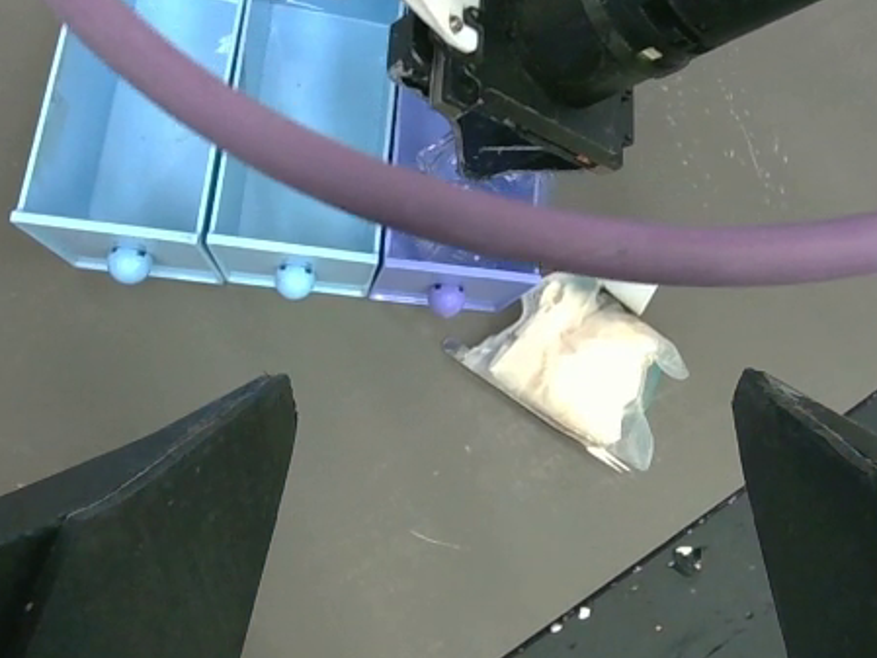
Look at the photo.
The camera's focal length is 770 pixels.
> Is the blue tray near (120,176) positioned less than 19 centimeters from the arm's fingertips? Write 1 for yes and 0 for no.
0
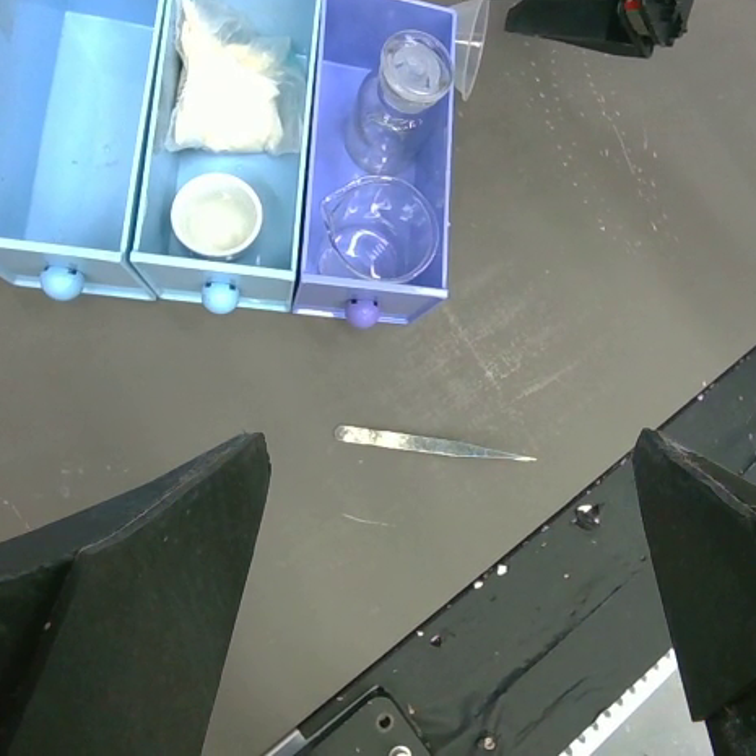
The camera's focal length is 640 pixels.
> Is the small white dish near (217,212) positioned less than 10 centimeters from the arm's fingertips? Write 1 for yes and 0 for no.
0
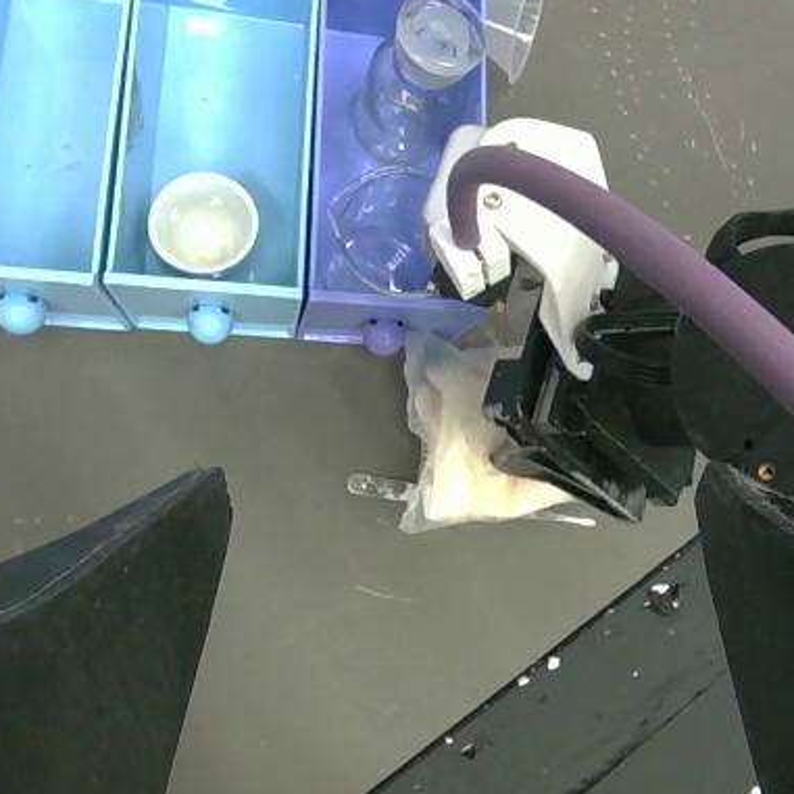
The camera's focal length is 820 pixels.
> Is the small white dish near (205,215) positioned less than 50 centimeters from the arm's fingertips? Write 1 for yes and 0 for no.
1
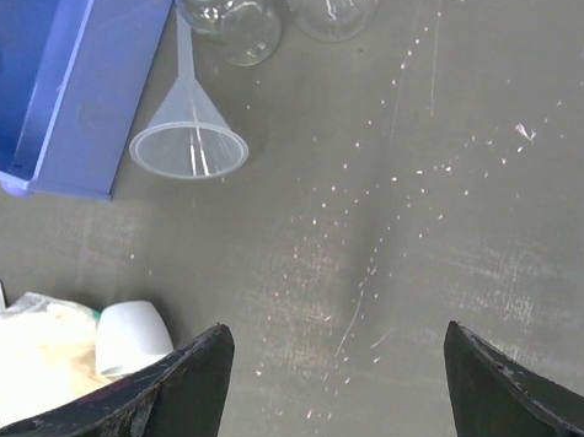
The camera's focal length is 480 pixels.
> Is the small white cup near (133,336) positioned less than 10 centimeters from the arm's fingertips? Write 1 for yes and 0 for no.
0
